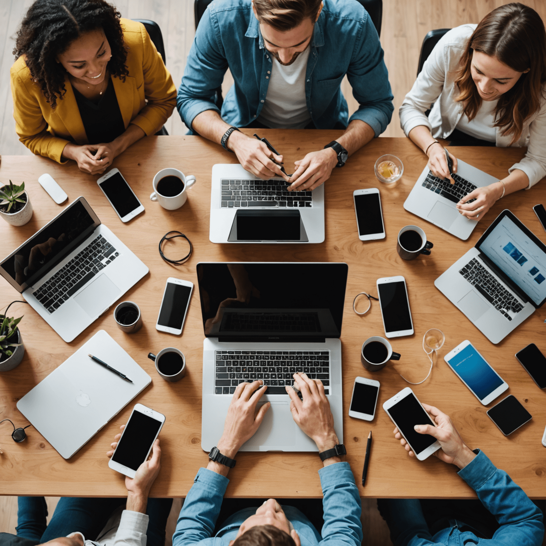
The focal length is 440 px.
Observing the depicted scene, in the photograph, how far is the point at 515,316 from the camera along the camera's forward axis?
149 centimetres

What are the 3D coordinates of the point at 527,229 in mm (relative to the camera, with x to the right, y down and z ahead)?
(789, -134, 1354)

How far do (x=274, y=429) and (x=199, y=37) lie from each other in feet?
4.71

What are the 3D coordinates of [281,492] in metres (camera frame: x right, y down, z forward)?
(0.03, 0.66, 1.32)

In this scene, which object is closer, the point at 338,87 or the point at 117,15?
the point at 117,15

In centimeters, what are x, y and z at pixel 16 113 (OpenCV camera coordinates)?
(-94, -59, 161)

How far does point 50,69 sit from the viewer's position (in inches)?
58.0

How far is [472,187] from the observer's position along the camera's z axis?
5.41 ft

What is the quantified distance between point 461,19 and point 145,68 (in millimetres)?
2386

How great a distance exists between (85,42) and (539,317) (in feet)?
5.85

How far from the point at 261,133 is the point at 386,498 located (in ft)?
4.51

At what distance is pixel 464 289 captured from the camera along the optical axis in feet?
5.02

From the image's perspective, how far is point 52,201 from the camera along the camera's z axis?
1.61 meters

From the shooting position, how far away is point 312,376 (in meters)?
1.44

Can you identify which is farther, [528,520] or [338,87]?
[338,87]

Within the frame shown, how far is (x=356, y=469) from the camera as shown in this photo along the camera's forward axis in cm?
136

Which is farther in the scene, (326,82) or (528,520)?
(326,82)

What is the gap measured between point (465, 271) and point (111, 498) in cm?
160

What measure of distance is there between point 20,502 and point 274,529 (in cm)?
114

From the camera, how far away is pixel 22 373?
143cm

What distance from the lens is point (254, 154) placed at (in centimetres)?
156
